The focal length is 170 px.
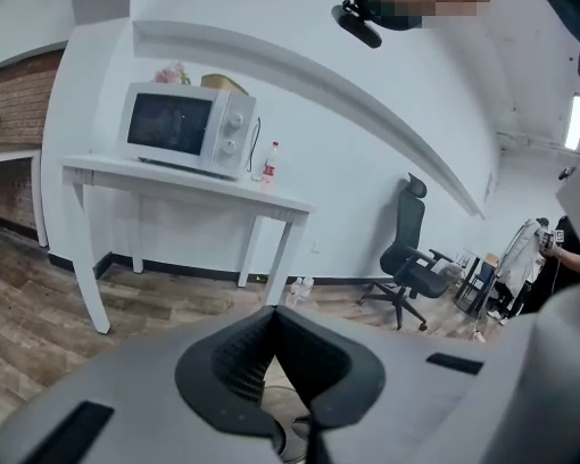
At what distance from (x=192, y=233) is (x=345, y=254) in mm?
1223

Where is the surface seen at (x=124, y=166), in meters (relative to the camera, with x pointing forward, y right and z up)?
(0.285, -0.395, 0.156)

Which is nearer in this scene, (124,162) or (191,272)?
(124,162)

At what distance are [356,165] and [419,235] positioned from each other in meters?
0.950

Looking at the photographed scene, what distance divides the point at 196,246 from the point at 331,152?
1.097 meters

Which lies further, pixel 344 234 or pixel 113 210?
pixel 344 234

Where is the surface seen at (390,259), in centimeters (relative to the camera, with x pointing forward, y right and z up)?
(135.6, 85.4, -24.0)

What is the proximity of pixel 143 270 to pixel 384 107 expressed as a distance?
199.8cm

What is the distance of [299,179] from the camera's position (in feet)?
3.528

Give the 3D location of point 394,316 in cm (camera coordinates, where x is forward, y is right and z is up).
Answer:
(135.1, 93.9, -75.9)

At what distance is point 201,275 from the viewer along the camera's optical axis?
3.605 feet

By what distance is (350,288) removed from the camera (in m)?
1.612

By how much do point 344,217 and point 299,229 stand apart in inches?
34.24

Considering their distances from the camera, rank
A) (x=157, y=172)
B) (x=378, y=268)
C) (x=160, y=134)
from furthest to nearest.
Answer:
(x=378, y=268) → (x=160, y=134) → (x=157, y=172)

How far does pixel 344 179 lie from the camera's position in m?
1.191

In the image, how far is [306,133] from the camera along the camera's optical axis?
974 millimetres

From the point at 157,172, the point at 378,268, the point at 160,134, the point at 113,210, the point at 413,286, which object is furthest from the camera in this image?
the point at 378,268

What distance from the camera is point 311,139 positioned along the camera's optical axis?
39.24 inches

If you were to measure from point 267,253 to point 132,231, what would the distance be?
90.7 cm

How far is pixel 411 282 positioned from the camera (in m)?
1.145

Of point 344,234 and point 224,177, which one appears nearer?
point 224,177

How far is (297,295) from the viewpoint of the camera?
1.142m

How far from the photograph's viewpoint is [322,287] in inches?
58.58
